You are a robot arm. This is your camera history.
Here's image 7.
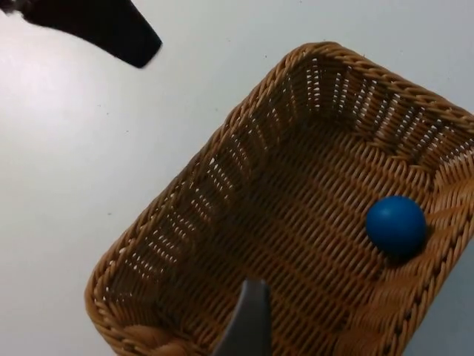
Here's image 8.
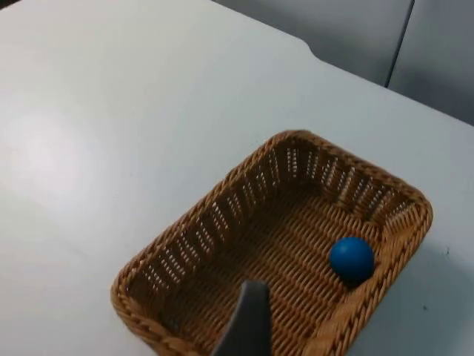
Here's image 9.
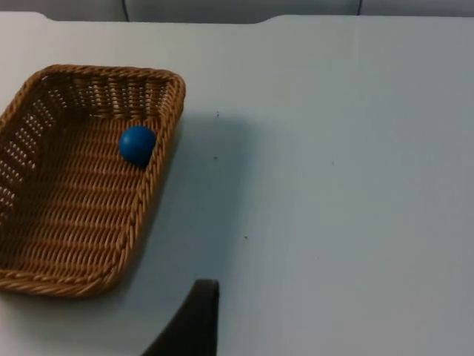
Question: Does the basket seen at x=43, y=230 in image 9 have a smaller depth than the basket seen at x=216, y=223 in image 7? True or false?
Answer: false

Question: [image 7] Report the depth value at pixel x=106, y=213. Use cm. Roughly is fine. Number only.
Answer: 41

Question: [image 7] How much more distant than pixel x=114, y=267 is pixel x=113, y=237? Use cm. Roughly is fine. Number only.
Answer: 7

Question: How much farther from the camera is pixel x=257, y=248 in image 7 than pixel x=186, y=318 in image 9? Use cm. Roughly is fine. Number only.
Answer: 29

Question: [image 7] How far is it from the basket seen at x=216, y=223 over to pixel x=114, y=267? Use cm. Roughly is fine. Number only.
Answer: 10

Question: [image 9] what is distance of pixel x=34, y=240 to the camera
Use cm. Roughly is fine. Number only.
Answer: 46

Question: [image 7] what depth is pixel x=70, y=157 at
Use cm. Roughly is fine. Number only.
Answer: 44

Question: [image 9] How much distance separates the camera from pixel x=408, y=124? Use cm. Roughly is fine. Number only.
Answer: 56

